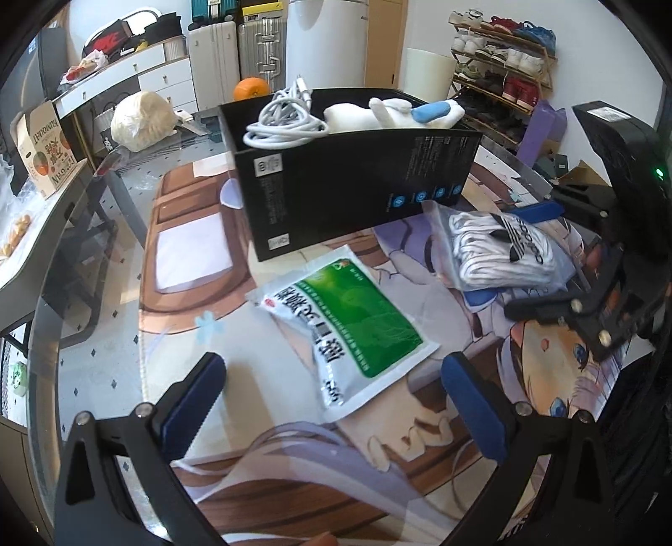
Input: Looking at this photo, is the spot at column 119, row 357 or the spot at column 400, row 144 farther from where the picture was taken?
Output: the spot at column 119, row 357
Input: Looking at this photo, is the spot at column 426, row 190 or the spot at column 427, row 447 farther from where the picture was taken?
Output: the spot at column 426, row 190
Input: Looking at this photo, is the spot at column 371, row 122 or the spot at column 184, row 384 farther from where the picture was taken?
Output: the spot at column 371, row 122
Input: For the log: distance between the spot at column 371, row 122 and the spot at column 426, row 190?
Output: 0.067 meters
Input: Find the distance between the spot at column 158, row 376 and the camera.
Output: 0.107 meters
